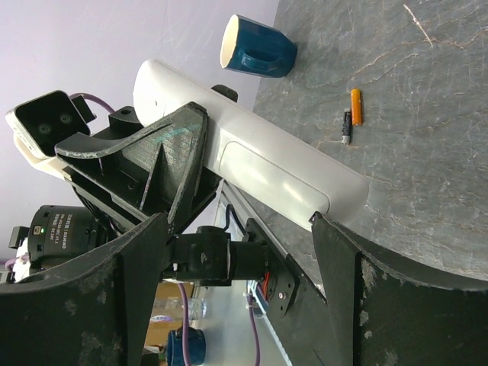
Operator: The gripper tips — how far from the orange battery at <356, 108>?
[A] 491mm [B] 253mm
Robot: [B]
